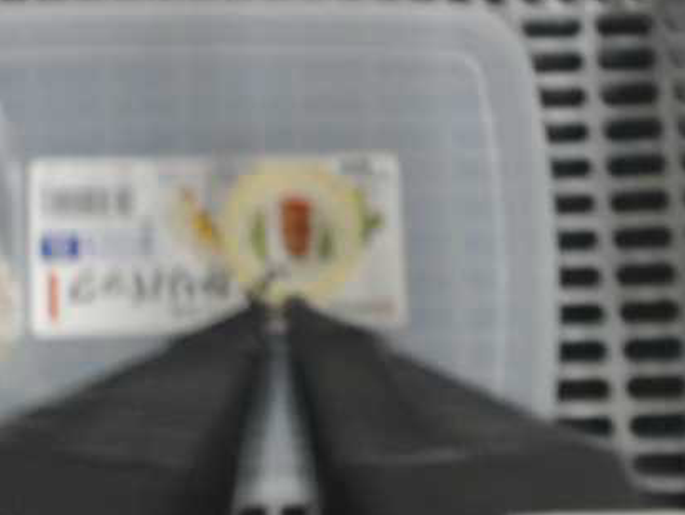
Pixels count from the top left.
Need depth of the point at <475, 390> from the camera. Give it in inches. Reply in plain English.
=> The z-distance from the camera to the point at <475, 390> is 4.4 in.
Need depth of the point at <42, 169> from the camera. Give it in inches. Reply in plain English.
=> The z-distance from the camera to the point at <42, 169> is 12.9 in.
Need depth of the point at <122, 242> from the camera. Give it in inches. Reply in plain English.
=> The z-distance from the camera to the point at <122, 242> is 12.8 in.
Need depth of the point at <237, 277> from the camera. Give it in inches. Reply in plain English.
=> The z-distance from the camera to the point at <237, 277> is 12.6 in.
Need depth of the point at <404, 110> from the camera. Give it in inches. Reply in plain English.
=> The z-distance from the camera to the point at <404, 110> is 13.4 in.
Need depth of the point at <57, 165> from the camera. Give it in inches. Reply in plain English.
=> The z-distance from the camera to the point at <57, 165> is 12.9 in.
